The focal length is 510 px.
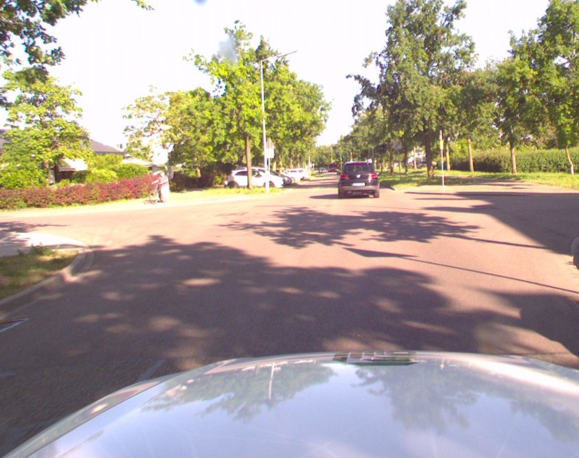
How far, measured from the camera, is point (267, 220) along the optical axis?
47.8ft

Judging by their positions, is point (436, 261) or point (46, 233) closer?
point (436, 261)

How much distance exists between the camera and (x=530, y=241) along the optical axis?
8.54 metres

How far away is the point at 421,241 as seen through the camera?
932cm

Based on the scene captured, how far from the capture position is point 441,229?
10506 mm

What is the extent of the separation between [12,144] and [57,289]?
24.8m

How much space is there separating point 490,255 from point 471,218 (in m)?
4.59

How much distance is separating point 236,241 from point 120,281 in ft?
10.5

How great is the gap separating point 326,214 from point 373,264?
24.4 feet

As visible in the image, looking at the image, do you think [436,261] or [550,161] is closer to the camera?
[436,261]

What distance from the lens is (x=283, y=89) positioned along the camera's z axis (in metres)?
32.6

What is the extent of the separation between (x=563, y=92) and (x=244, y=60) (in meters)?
20.0

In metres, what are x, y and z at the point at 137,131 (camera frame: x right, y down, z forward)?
(-13.17, -8.62, 47.07)

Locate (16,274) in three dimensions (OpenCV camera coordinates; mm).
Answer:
(-4117, 634, 8806)

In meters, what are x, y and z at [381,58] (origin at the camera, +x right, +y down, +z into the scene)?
(5.90, -10.64, 30.87)

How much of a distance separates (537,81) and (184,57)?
70.6 ft

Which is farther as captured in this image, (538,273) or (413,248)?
(413,248)

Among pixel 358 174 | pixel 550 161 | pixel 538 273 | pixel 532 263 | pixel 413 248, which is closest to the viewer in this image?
pixel 538 273

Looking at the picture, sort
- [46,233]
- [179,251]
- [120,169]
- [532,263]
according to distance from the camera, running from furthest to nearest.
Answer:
[120,169]
[46,233]
[179,251]
[532,263]

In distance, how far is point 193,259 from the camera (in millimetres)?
9279

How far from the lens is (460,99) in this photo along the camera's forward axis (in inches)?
1143

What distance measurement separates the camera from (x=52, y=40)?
1007cm

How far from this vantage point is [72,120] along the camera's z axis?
105 ft
